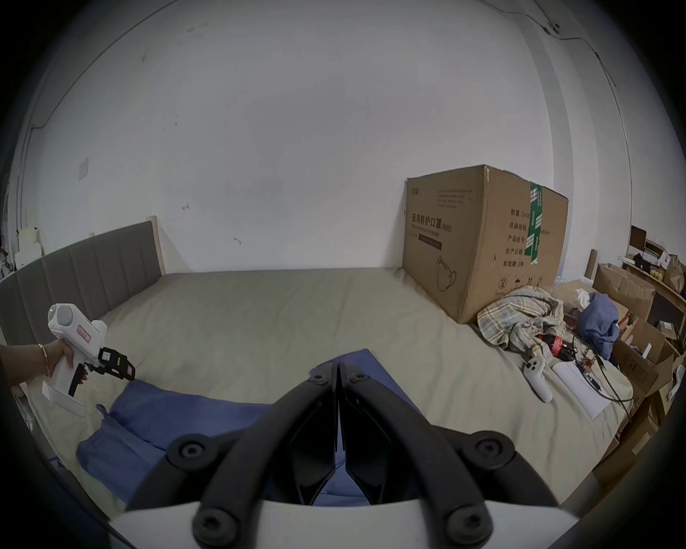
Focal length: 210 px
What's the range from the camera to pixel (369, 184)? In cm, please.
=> Close to 100.6 centimetres.
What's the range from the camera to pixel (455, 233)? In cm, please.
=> Close to 62.3 centimetres.
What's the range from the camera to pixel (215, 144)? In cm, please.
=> Close to 84.9 centimetres.
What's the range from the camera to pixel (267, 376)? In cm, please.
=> Close to 40.1 centimetres.
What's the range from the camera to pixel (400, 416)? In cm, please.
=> Close to 5.9 centimetres.
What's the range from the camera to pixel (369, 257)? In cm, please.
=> Close to 113.8 centimetres.
